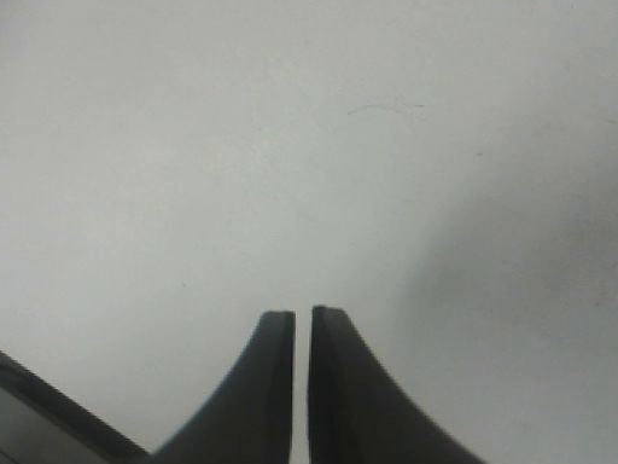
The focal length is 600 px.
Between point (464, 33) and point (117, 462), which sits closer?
point (464, 33)

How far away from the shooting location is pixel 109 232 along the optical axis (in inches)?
9.31

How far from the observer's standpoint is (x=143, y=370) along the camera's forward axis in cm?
24.1

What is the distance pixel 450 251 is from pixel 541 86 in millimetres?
65

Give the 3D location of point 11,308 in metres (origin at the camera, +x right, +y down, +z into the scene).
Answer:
(-0.120, 0.031, 0.245)

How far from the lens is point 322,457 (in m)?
0.101

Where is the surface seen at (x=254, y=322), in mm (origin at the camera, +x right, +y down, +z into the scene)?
(-21, 34, 232)

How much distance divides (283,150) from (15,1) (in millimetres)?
122

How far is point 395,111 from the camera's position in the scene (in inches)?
8.53

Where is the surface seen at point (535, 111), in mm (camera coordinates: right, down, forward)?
(79, -42, 210)

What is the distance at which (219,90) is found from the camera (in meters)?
0.225

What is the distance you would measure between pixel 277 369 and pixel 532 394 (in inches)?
6.23

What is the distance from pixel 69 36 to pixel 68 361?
5.05 inches

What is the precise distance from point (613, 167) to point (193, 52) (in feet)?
0.510

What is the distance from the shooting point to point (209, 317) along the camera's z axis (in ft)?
0.769

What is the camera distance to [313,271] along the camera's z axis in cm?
22.7

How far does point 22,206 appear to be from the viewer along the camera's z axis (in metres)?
0.241

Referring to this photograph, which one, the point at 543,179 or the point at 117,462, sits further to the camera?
the point at 117,462

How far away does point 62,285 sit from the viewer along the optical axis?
24.1 centimetres

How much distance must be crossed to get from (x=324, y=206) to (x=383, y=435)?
152mm
